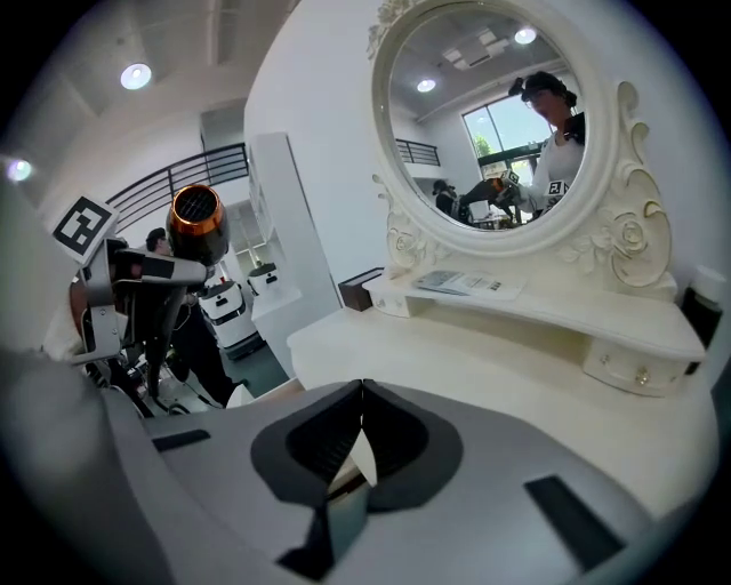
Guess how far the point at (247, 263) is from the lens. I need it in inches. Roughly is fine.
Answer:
118 inches
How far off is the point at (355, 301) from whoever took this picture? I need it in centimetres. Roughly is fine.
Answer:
58 centimetres
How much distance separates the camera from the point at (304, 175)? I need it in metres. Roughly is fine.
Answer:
0.90 metres
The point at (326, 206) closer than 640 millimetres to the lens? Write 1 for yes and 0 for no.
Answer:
0
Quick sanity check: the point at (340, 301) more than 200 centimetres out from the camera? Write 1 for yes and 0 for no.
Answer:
0
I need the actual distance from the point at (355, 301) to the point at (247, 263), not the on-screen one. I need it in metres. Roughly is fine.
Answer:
3.39 metres
